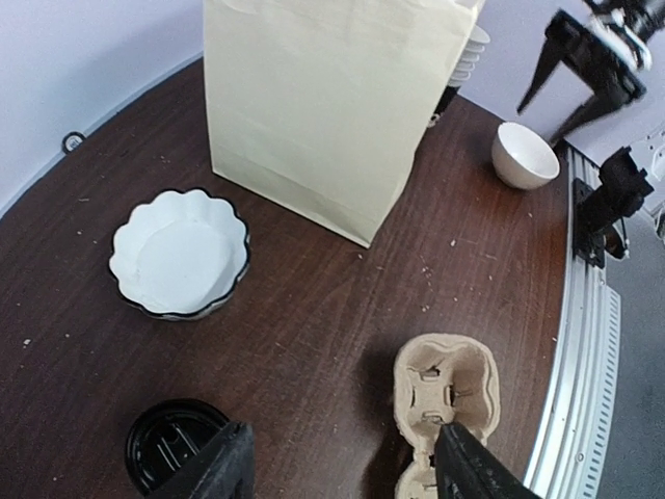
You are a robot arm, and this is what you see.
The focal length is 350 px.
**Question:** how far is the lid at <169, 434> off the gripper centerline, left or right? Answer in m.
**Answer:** left 0.133m

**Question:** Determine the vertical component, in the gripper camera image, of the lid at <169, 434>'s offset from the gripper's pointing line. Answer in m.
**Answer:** down 0.126m

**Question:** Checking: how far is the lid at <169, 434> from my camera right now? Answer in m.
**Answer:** 0.223m

